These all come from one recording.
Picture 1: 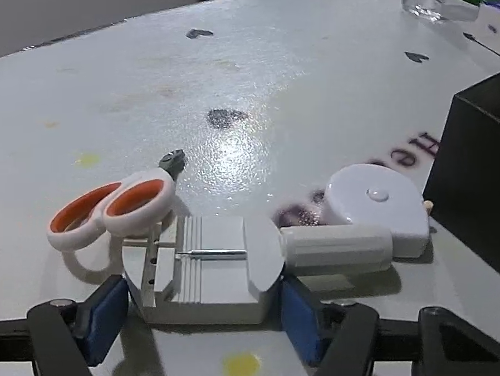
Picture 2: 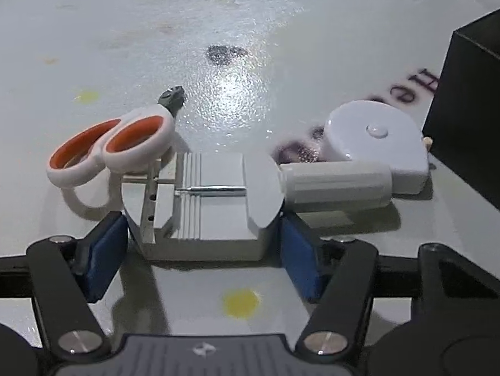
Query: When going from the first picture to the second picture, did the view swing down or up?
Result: Down.
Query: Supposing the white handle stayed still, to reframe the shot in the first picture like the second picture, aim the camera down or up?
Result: Down.
